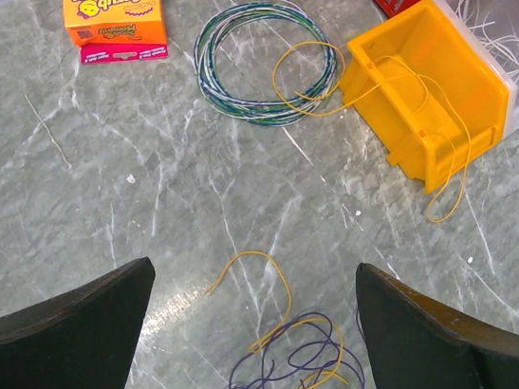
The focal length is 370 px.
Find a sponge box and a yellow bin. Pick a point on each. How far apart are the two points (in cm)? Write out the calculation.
Sponge box: pixel (104, 19), depth ≈ 40.4 cm
Yellow bin: pixel (413, 120), depth ≈ 37.2 cm
Difference in the image plane ≈ 34.7 cm
Depth difference = 40.4 − 37.2 = 3.2 cm
Distance = √(difference in the image plane² + depth difference²) = √(34.7² + 3.2²) = 34.8 cm
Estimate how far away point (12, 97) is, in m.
0.41
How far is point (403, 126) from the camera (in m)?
0.39
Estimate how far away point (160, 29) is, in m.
0.42
